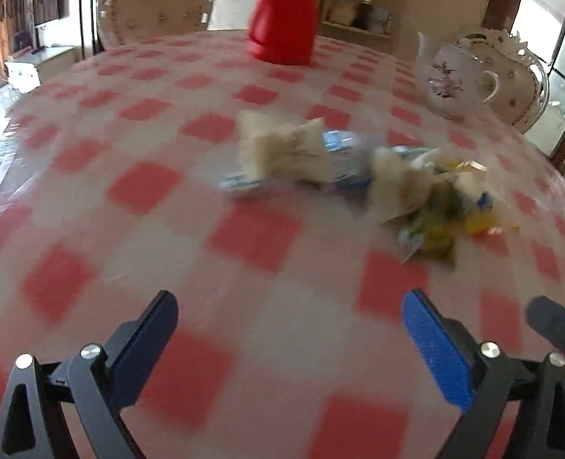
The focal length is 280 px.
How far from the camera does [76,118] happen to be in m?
0.282

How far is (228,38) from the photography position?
24.09 inches

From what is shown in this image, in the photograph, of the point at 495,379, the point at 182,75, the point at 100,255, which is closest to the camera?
the point at 495,379

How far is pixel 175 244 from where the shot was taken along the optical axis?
186 millimetres

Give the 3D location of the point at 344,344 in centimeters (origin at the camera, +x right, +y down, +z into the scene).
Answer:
(3.7, 7.0, 15.6)

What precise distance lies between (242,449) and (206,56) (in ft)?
2.004

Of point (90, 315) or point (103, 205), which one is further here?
point (103, 205)

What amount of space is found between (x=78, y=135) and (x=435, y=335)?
1.250ft

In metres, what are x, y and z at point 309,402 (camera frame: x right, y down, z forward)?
(0.014, 0.095, 0.131)

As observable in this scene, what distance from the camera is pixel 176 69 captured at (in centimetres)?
41.4

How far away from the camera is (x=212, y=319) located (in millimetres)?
156

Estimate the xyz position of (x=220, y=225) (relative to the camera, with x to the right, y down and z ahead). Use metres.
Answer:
(-0.046, -0.002, 0.203)

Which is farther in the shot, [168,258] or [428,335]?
[168,258]

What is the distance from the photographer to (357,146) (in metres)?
0.223

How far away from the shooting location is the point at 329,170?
0.732ft

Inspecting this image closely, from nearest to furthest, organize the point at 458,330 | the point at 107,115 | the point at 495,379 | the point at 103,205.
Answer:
the point at 495,379 < the point at 458,330 < the point at 103,205 < the point at 107,115

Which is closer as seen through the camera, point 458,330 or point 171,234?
point 458,330

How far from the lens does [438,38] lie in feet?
3.091

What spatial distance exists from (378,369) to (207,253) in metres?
0.135

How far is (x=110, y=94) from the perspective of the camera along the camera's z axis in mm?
333

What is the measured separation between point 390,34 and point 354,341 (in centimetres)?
140.4

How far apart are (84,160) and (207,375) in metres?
0.242

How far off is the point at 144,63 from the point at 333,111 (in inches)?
15.61
